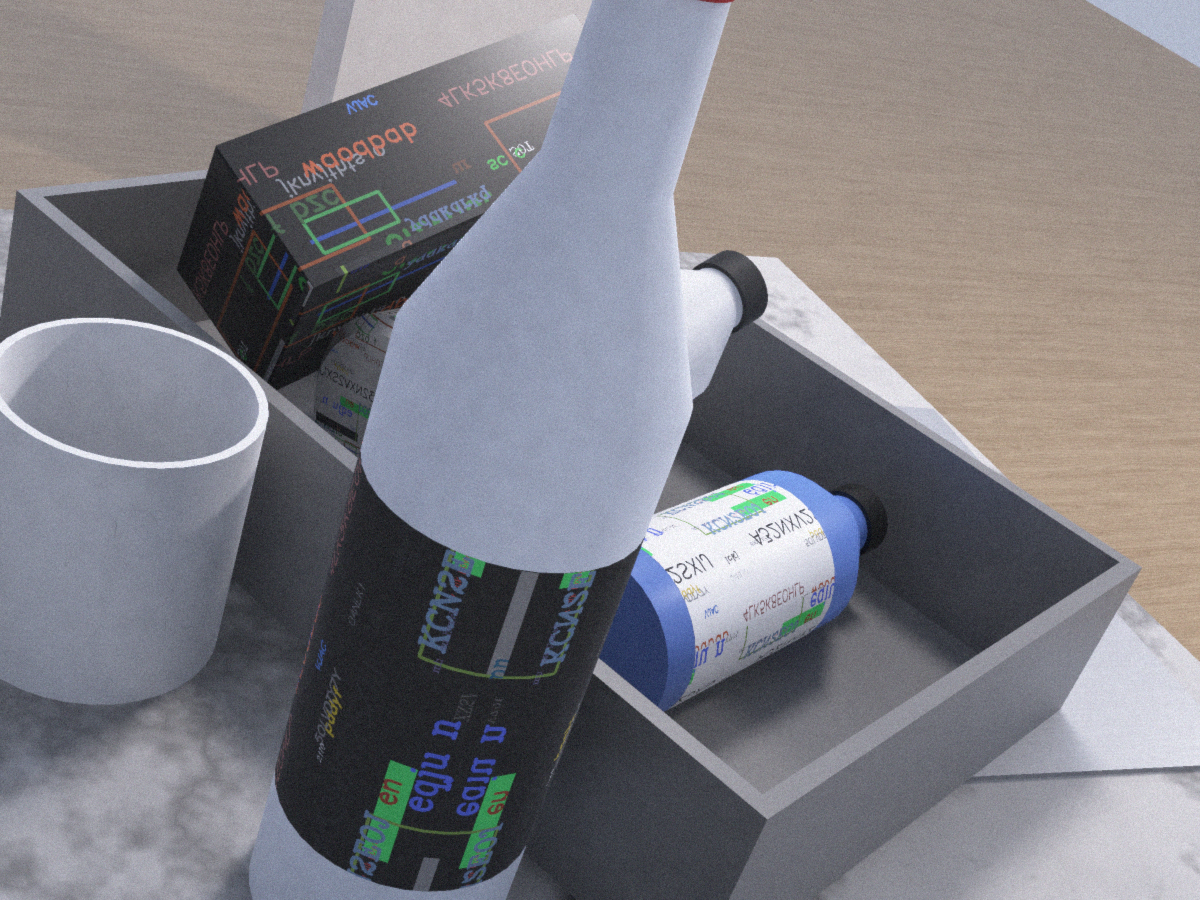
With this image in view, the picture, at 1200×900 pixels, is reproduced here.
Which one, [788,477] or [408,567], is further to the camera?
[788,477]

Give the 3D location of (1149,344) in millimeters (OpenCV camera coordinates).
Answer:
(1107, -213, 3292)

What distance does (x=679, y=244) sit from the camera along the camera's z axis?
9.832ft

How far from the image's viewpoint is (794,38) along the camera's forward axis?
448.1 cm

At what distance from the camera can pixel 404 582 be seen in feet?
1.294

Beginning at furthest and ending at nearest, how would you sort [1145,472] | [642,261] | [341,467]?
[1145,472] > [341,467] > [642,261]

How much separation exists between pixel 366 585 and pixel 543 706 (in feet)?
0.182

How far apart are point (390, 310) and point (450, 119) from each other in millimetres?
77

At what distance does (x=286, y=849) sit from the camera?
1.481 ft

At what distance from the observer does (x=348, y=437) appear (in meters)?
0.627

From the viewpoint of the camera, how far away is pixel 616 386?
370 millimetres

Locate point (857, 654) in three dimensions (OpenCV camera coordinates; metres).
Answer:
(0.104, 0.083, 0.662)

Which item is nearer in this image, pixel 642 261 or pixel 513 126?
pixel 642 261

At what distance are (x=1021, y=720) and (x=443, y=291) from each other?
0.352 metres

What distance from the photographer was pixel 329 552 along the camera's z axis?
550 mm

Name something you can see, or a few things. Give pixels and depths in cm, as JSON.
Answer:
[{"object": "box", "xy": [364, 197], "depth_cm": 59.4}]

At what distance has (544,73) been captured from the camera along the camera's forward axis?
2.142ft

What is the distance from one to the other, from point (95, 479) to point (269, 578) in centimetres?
11.1
